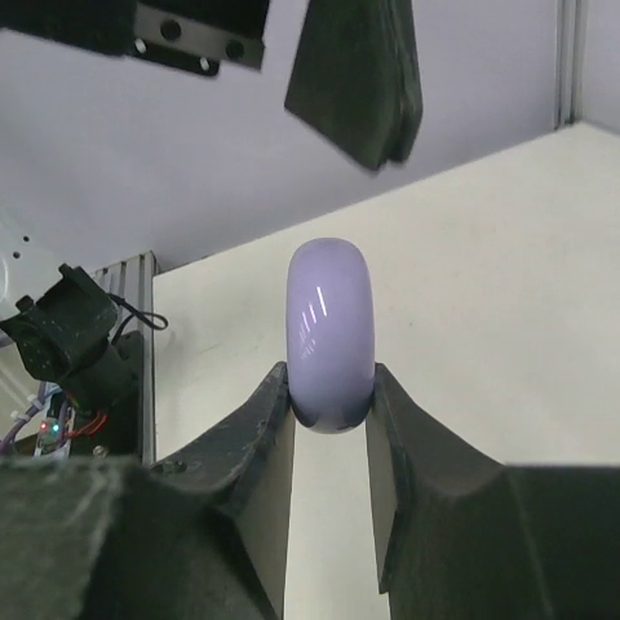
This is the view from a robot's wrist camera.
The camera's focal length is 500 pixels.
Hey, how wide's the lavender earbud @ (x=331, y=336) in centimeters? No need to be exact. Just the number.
2

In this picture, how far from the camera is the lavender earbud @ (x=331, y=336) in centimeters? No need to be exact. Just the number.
11

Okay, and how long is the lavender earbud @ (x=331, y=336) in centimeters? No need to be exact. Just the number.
5

